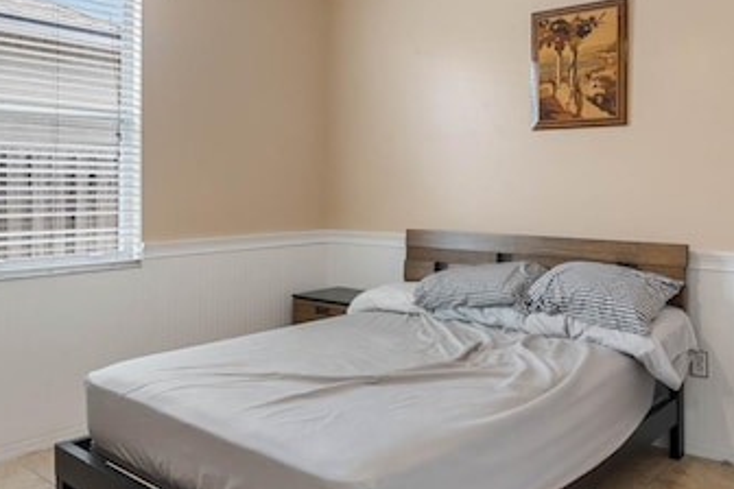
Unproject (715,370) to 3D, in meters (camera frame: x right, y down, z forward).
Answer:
(1.60, 0.57, 3.12)

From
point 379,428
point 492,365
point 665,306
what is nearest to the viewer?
point 379,428

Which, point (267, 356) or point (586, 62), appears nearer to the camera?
point (267, 356)

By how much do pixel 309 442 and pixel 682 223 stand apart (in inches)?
86.2

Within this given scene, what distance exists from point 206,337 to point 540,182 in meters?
2.10

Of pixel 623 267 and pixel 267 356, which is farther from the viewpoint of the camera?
pixel 623 267

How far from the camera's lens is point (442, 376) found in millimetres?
2446

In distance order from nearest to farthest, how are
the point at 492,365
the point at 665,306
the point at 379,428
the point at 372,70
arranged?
the point at 379,428 → the point at 492,365 → the point at 665,306 → the point at 372,70

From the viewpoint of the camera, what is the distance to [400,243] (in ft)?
14.1

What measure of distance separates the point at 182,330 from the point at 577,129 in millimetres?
2437

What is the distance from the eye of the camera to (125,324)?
3650 mm

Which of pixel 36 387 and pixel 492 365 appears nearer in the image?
pixel 492 365

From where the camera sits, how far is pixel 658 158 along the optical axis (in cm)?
320

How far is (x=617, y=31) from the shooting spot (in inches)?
128

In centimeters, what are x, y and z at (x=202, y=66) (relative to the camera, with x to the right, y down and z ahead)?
(-96, -104, 386)

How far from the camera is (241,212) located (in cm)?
416

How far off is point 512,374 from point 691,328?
1.15 metres

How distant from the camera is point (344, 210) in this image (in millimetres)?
4635

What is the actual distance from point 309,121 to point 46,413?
2322 mm

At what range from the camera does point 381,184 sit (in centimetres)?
440

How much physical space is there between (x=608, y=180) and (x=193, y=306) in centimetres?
238

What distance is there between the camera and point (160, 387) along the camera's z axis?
2.31 metres

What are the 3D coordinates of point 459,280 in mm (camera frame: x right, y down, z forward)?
(461, 168, 3349)
